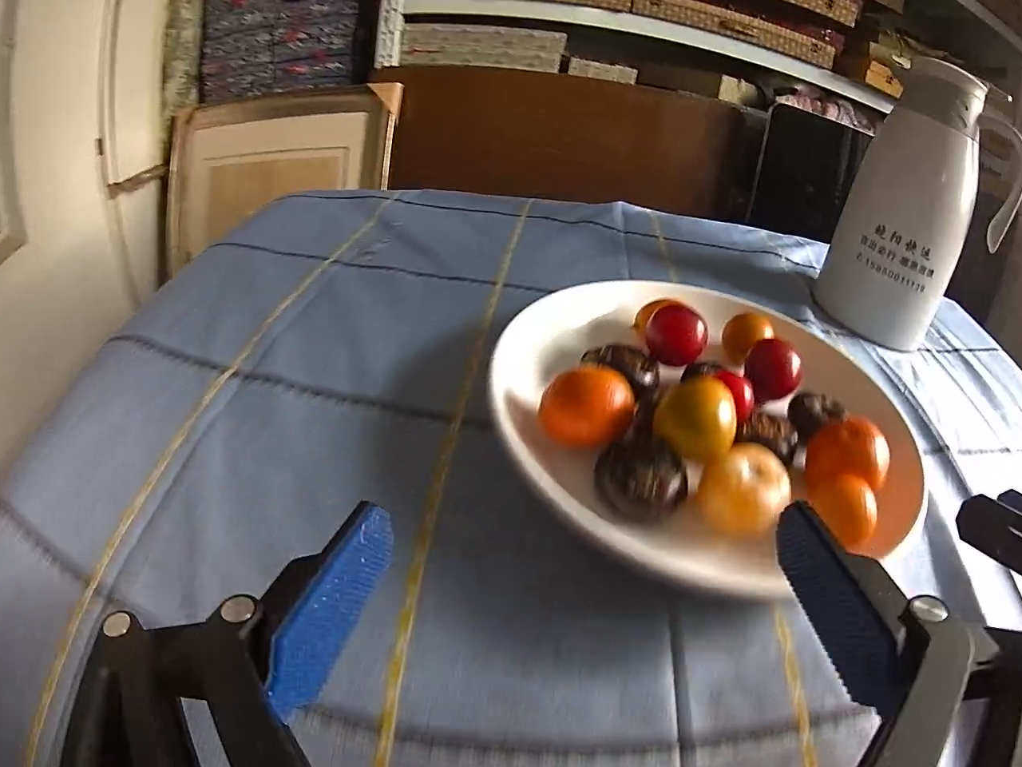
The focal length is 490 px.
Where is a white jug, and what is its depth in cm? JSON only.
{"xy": [907, 212], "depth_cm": 36.7}
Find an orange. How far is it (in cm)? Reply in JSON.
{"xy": [588, 403], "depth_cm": 21.8}
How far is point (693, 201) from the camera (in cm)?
114.5
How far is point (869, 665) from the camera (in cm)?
6.4
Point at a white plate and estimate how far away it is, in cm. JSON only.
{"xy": [543, 342], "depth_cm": 29.1}
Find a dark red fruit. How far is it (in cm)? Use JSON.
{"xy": [774, 367], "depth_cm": 29.1}
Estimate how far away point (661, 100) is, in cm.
101.7
